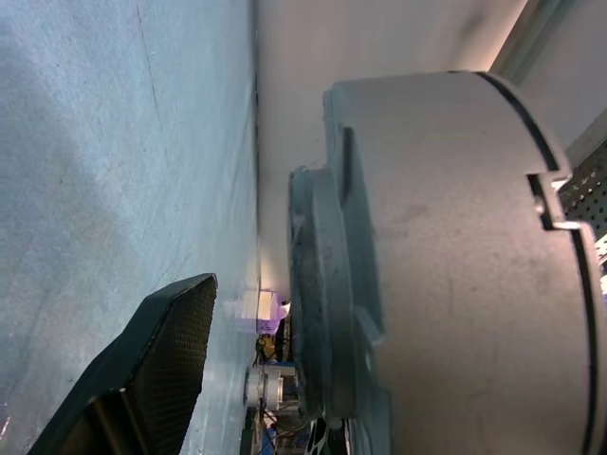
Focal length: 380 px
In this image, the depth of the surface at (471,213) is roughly 6.0 centimeters.
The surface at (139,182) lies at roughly 19.0 centimeters from the camera.
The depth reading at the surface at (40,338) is 11.4 centimeters.
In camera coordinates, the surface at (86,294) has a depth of 14.0 centimeters.
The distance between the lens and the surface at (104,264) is 15.4 centimeters.
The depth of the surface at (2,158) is 9.7 centimeters.
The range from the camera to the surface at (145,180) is 19.8 centimeters.
